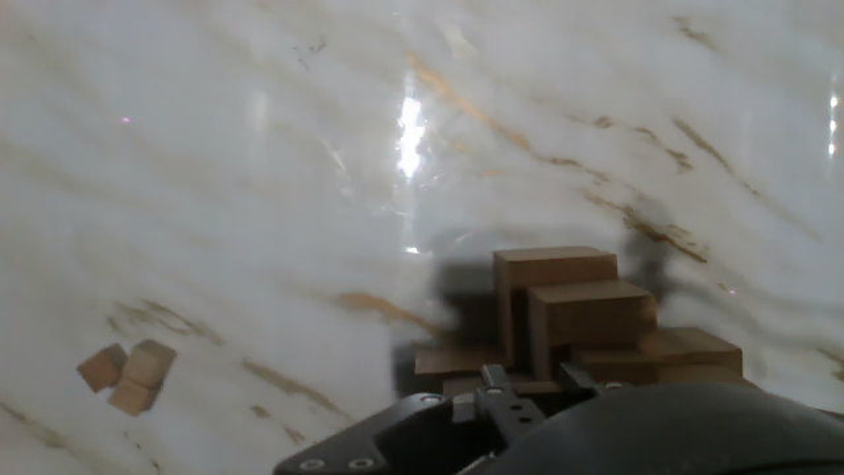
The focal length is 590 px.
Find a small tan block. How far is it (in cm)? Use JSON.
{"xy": [100, 368], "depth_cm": 36.2}
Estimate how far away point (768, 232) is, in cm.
37.8
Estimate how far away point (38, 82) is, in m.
0.368
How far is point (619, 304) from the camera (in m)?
0.270
